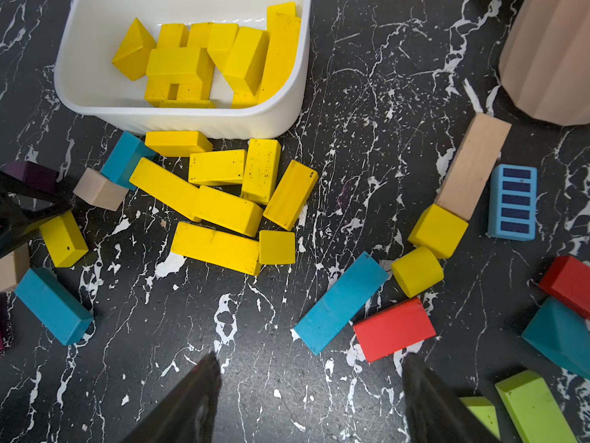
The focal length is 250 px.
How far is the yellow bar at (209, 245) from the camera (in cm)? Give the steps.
True span ≈ 8.9 cm
Edge pixels: (174, 235), (258, 259)
Span in the image = √((258 − 174)² + (259 − 235)²) = 87 px
Distance from the camera = focal length × true span ÷ span in the image = 250 × 8.9 ÷ 87 = 25.6 cm
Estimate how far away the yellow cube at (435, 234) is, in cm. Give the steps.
True span ≈ 3.2 cm
Edge pixels: (428, 248), (449, 212)
Span in the image = √((449 − 428)² + (248 − 212)²) = 42 px
Distance from the camera = focal length × true span ÷ span in the image = 250 × 3.2 ÷ 42 = 19.0 cm
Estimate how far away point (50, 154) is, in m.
0.307
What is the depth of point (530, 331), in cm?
19.7
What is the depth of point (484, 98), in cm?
23.8
